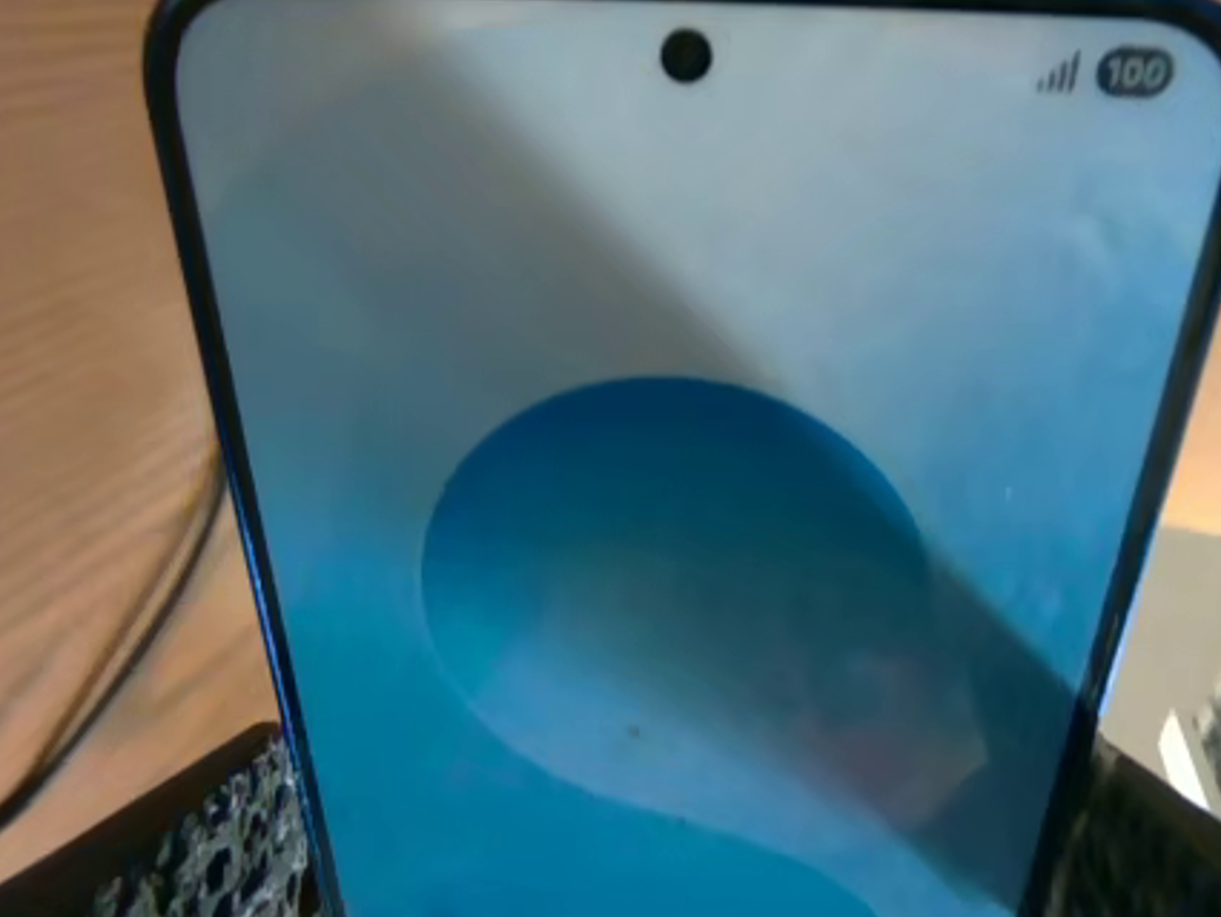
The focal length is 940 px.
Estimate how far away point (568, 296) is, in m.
0.073
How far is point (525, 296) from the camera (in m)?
0.073
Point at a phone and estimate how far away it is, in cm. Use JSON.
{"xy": [706, 262], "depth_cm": 7.2}
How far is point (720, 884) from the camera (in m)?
0.096
